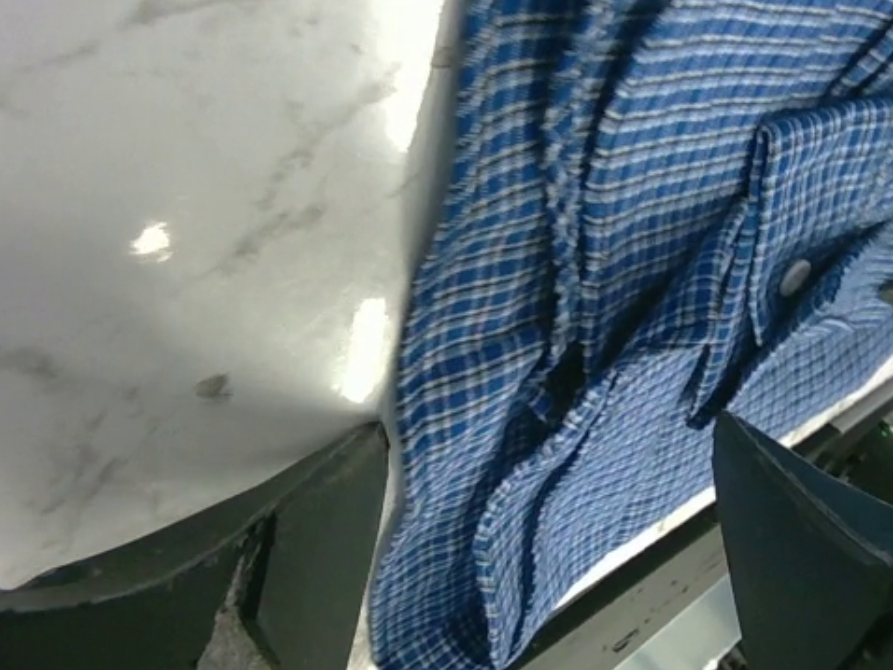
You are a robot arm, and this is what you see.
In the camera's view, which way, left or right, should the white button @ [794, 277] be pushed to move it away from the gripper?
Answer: Right
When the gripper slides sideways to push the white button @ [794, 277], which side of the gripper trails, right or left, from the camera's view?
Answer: Left
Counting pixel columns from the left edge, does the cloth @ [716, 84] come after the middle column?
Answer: Yes
